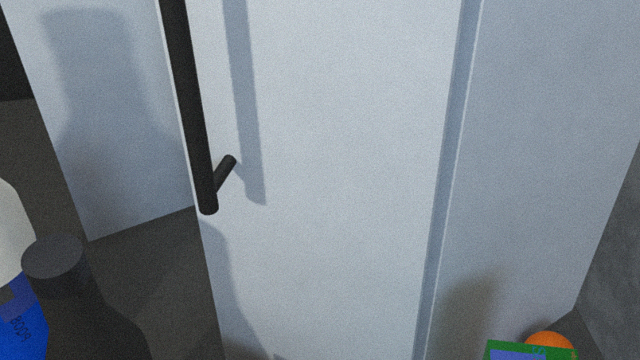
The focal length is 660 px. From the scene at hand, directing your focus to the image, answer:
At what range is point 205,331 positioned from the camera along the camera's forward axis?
576 millimetres

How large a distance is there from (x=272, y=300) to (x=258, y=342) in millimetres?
60

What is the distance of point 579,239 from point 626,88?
0.142 metres

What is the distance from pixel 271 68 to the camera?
1.061 feet

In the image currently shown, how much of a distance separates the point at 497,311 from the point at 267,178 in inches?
8.55

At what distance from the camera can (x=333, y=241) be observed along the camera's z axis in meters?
0.393

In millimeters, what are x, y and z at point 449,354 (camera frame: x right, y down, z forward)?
(93, 126, 479)

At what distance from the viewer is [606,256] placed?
3.956ft

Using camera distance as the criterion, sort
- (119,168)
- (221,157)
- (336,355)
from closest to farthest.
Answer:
(221,157), (336,355), (119,168)

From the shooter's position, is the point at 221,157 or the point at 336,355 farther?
the point at 336,355

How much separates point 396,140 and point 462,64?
0.050 metres

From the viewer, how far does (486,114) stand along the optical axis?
1.068 feet

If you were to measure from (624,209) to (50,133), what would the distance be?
94.1 centimetres

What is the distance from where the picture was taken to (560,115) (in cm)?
36.9

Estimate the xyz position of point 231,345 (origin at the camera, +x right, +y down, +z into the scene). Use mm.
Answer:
(-68, 127, 514)

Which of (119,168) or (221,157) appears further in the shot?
(119,168)

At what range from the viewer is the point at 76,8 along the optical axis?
19.91 inches

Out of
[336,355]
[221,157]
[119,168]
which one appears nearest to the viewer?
[221,157]

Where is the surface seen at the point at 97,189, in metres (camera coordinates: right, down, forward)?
(-0.206, 0.008, 0.618)

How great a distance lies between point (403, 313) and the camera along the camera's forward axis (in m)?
0.417

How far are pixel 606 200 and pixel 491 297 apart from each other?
0.373ft

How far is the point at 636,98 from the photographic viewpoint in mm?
414
